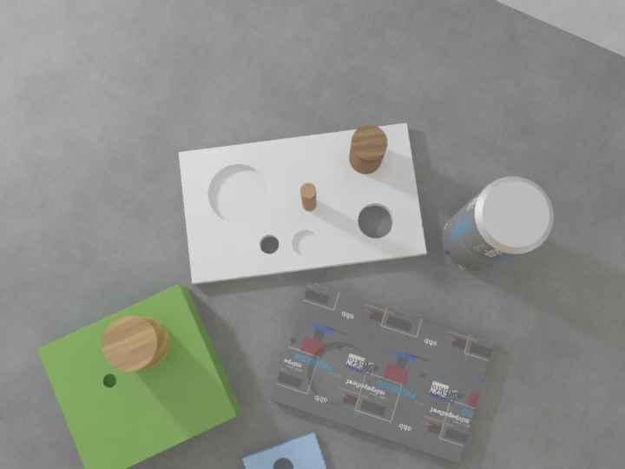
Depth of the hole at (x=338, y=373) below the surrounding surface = 0.3 cm
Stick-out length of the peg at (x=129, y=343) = 4.5 cm
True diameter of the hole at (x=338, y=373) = 5.1 cm
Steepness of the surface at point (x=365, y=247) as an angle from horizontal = 0°
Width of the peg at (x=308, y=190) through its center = 1.2 cm
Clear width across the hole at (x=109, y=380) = 1.1 cm
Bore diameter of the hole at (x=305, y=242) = 2.3 cm
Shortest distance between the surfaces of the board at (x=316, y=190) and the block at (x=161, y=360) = 0.6 cm
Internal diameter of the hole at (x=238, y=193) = 5.2 cm
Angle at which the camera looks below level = 82°
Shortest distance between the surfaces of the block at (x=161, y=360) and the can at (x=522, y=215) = 21.2 cm
